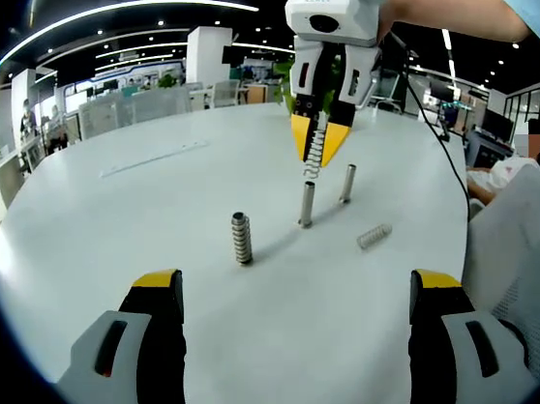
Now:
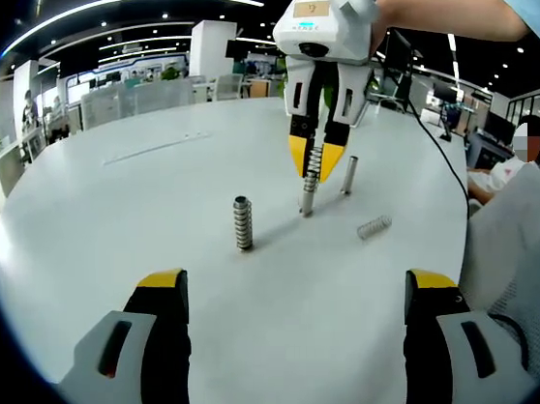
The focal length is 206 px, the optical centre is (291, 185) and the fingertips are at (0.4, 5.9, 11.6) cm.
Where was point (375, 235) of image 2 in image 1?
[375, 244]
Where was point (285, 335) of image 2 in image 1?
[285, 345]
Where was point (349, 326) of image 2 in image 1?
[351, 334]
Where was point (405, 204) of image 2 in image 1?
[405, 209]
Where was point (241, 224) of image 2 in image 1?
[240, 240]
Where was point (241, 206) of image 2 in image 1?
[239, 222]
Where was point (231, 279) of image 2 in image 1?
[232, 292]
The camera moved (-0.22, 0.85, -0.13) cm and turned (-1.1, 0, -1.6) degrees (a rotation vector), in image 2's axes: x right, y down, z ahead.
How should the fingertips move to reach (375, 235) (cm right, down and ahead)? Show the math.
Same point in image 1: (375, 244)
Lens distortion: small
Corrected for the turn = (375, 244) rotated by (1.1, 0, 1.6) degrees = (373, 242)
Shift in y = 242 - 235 = 7 px, too small to triangulate
Estimated depth ≈ 22.6 cm
Right of the camera ≈ 10.1 cm
Down from the camera ≈ 6.0 cm
From the fingertips = (right, down, depth) - fingertips = (10.1, 6.0, 22.6) - (0.4, 5.9, 11.6) = (9.7, 0.1, 11.0) cm
Between the fingers? no
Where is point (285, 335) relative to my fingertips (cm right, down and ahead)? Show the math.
Same point in image 1: (285, 345)
Lens distortion: too large to triangulate
Estimated depth ≈ 12.2 cm
Right of the camera ≈ -0.5 cm
Down from the camera ≈ 11.1 cm
From the fingertips = (right, down, depth) - fingertips = (-0.5, 11.1, 12.2) - (0.4, 5.9, 11.6) = (-0.9, 5.2, 0.6) cm
Between the fingers? no
